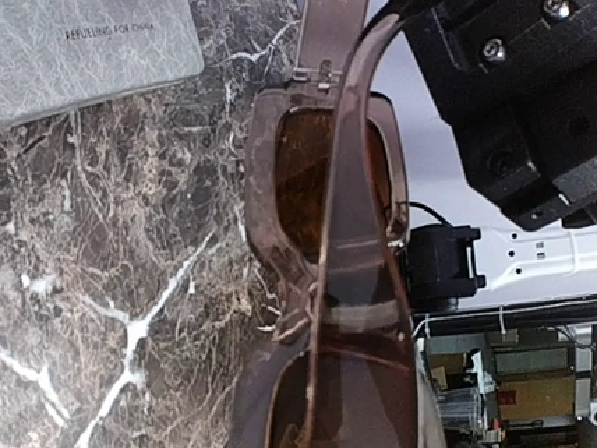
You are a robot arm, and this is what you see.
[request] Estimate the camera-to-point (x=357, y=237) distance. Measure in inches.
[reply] 3.6 inches
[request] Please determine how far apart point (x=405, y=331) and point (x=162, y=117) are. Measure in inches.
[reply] 9.9 inches
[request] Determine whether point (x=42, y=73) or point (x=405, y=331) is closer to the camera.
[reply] point (x=405, y=331)
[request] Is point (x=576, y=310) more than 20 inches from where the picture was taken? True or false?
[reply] true
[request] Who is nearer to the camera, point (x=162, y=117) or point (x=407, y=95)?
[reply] point (x=162, y=117)
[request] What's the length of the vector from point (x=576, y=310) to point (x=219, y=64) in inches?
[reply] 25.4 inches
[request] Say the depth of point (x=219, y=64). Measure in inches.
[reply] 14.4 inches
